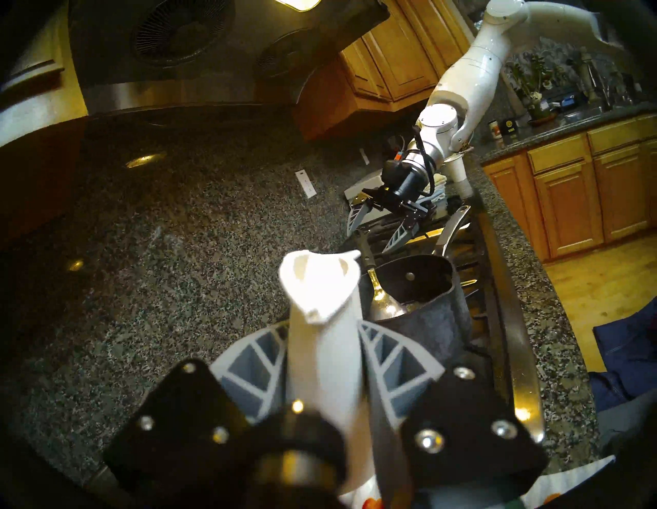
**Question:** How much extra depth does point (x=440, y=40) have over the pot near (x=438, y=325)? In m, please. Just the number.
**Answer:** 1.111

**Question:** How much extra depth does point (x=407, y=51) have over point (x=90, y=296)? In m, please. Just the number.
**Answer:** 1.048

**Question:** How much extra depth does point (x=523, y=227) have over point (x=141, y=167)? In m, please. Just the number.
**Answer:** 0.934

